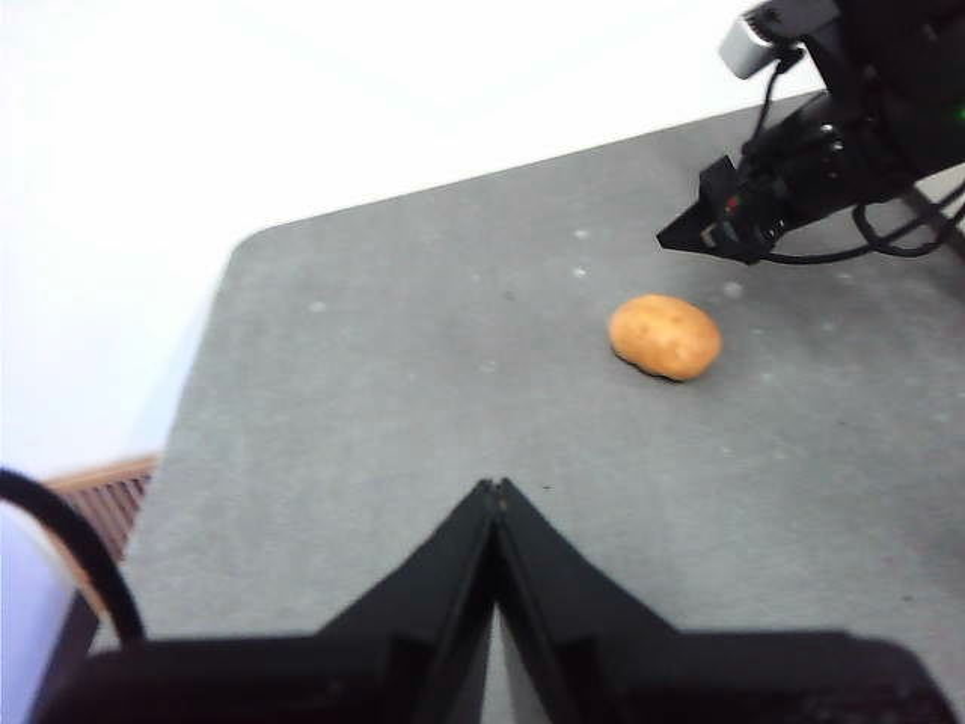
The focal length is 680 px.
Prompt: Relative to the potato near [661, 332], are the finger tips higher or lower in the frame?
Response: lower

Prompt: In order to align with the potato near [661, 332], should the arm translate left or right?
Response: right

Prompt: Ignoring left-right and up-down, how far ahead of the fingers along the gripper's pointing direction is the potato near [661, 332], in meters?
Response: 0.399 m

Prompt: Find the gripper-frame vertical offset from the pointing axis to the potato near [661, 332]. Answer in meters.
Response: 0.092 m down

